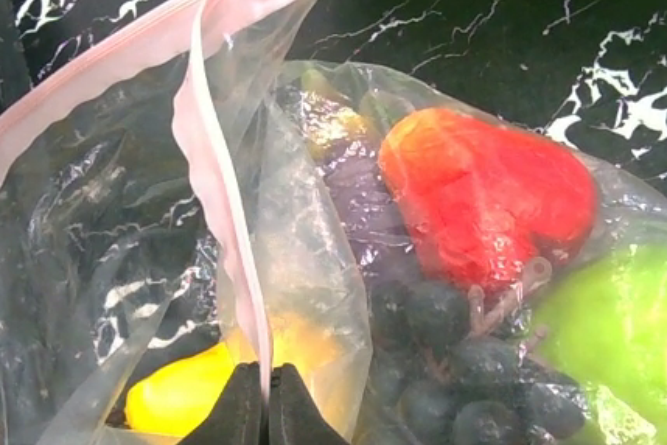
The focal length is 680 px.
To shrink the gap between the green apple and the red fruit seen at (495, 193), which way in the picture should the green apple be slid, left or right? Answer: Left
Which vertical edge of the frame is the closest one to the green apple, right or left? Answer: Right
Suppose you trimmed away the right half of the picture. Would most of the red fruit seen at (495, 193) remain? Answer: No
